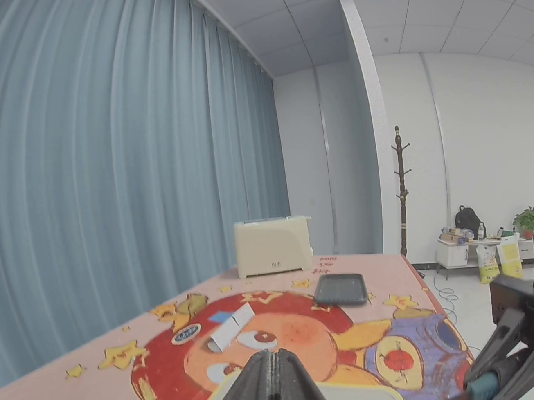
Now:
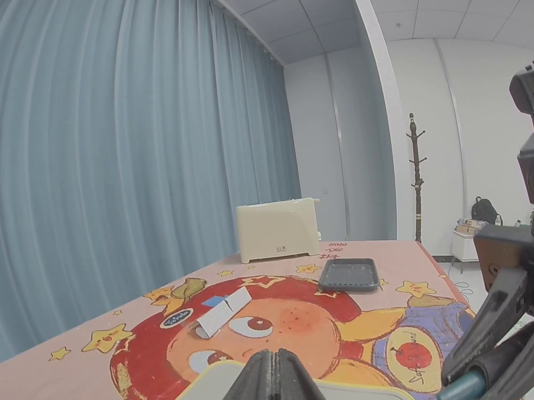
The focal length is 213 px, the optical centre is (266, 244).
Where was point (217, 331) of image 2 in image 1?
[228, 345]
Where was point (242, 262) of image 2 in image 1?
[240, 278]
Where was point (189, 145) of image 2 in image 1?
[182, 159]
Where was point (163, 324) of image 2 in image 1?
[174, 339]
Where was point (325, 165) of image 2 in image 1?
[313, 176]
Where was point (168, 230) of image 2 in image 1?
[162, 243]
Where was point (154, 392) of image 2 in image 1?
out of view
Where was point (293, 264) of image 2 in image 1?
[288, 279]
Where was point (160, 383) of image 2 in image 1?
[184, 394]
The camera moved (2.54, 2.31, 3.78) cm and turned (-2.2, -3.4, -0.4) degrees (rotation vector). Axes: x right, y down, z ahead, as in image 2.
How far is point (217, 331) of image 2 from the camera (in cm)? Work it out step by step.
Same point in image 1: (228, 345)
Lens distortion: too large to triangulate
Estimated depth ≈ 27.5 cm
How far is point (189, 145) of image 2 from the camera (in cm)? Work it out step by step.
Same point in image 1: (182, 159)
Lens distortion: too large to triangulate
Estimated depth ≈ 116.9 cm
